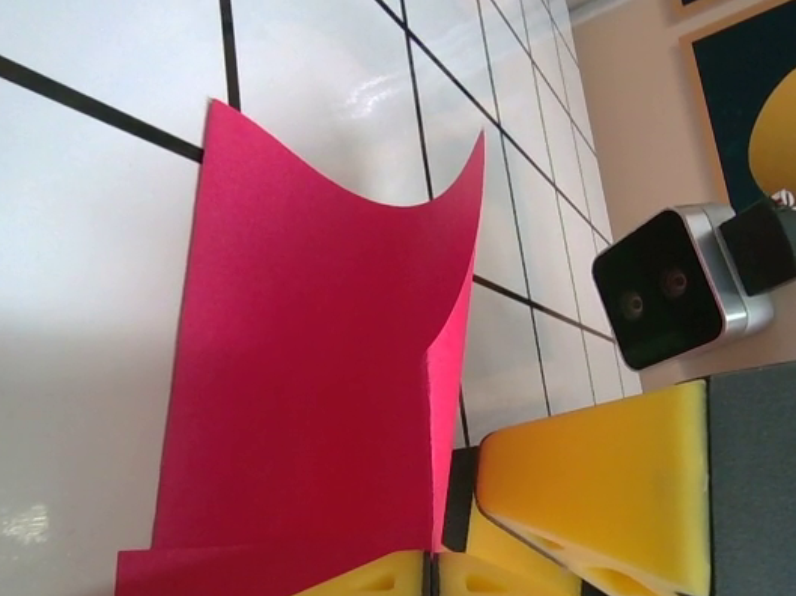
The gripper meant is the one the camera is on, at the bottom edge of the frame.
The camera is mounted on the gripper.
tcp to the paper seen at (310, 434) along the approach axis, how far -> 42 millimetres.
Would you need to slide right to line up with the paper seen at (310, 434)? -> No
